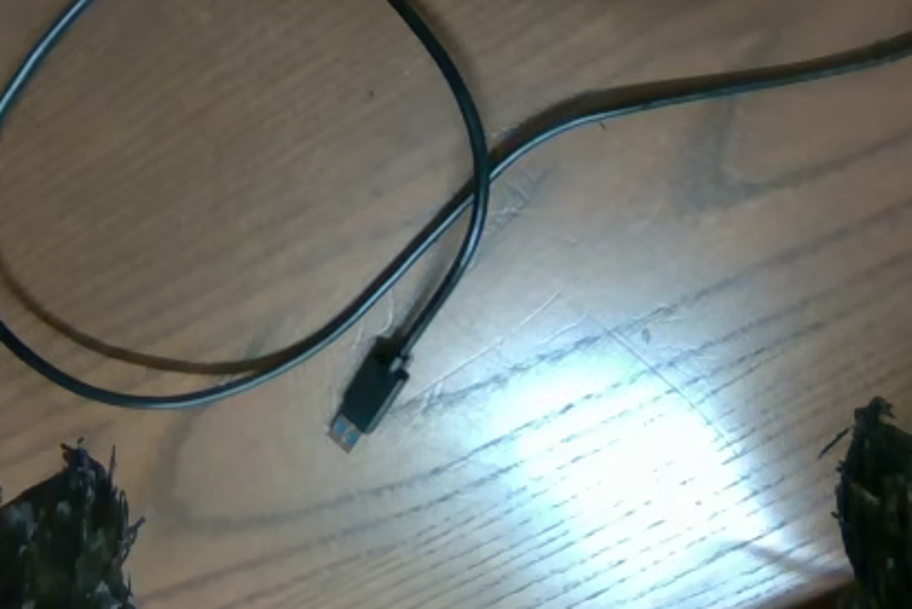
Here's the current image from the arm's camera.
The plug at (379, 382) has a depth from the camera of 25.5 cm.
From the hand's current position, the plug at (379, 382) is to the left.
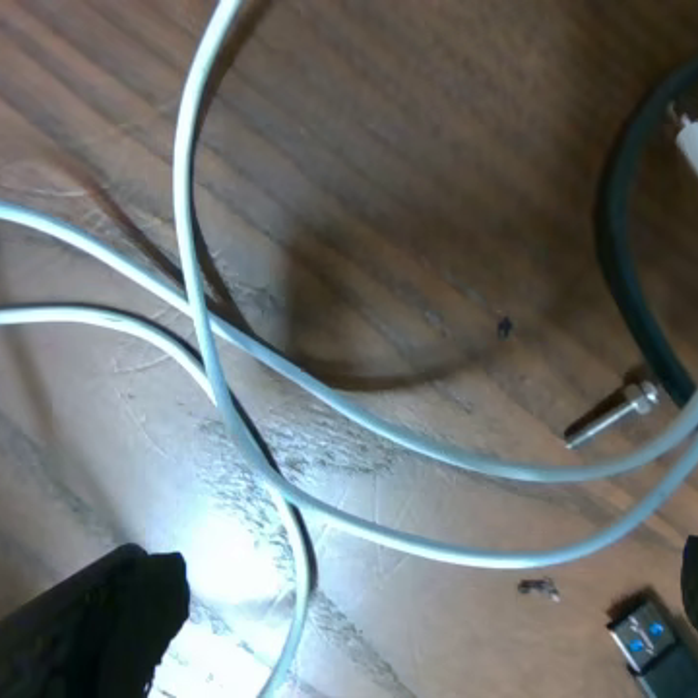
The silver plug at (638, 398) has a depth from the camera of 13.7 cm.
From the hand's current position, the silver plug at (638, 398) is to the right.
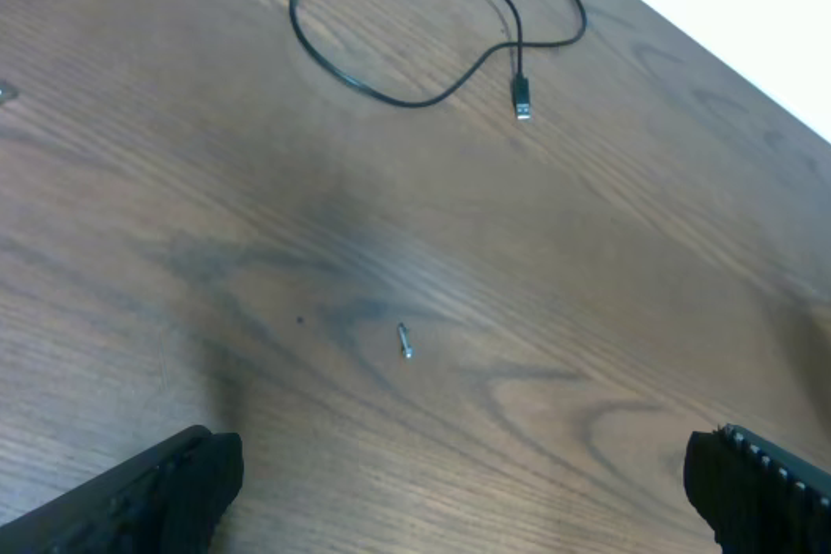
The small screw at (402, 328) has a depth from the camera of 36.0 cm.
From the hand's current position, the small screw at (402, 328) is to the left.
